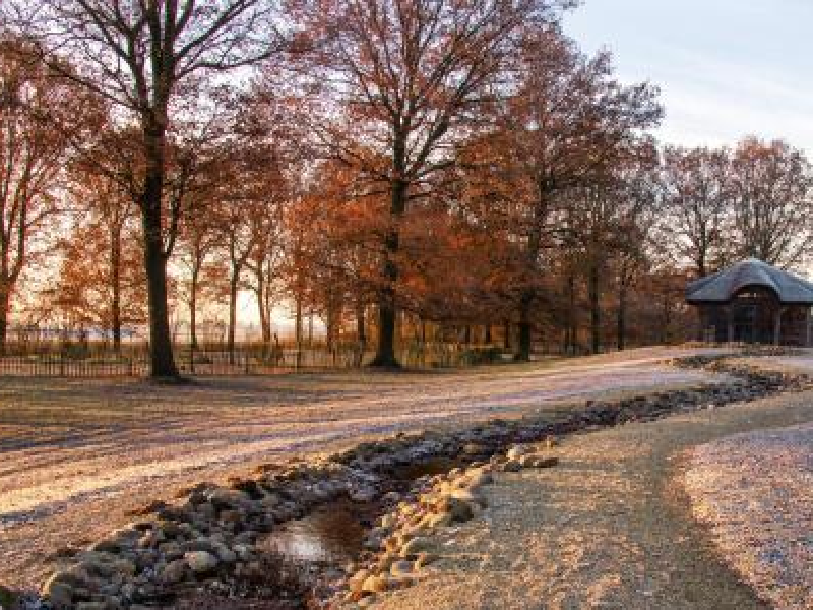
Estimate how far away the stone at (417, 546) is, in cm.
651.4
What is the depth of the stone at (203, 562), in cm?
664.5
